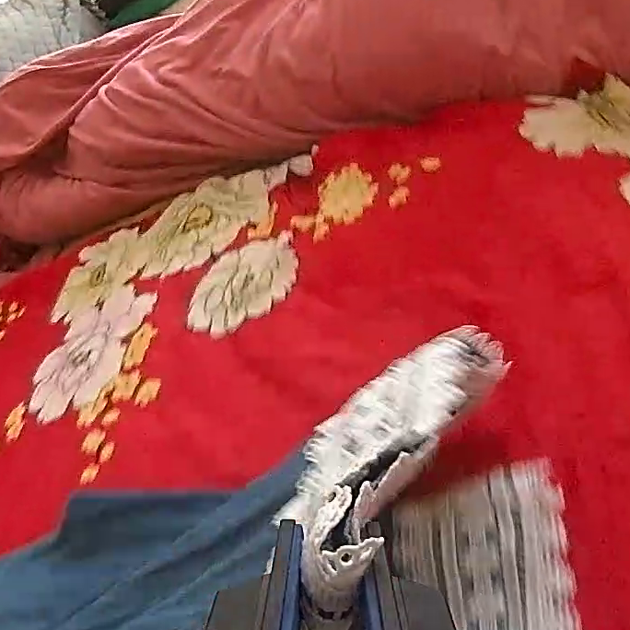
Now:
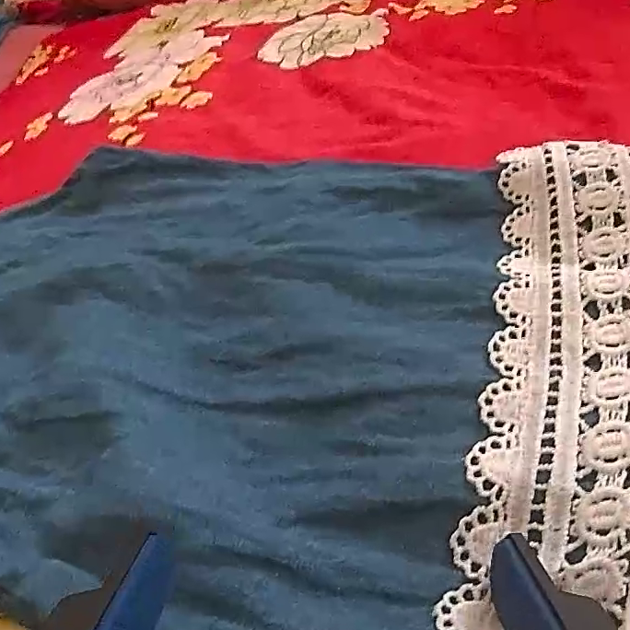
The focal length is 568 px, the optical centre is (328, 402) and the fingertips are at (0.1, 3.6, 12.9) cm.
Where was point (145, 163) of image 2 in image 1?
[120, 505]
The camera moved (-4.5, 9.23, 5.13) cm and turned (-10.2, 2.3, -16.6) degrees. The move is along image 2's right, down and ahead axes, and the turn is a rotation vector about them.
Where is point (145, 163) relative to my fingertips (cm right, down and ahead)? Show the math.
Same point in image 1: (120, 505)
Lens distortion: too large to triangulate
Estimated depth ≈ 27.0 cm
Right of the camera ≈ -9.7 cm
Down from the camera ≈ -12.7 cm
Offset = (right, down, depth) - fingertips = (-9.7, -12.7, 27.0) - (0.1, 3.6, 12.9) = (-9.8, -16.3, 14.1) cm
Would closing now pinch that exact spot? no
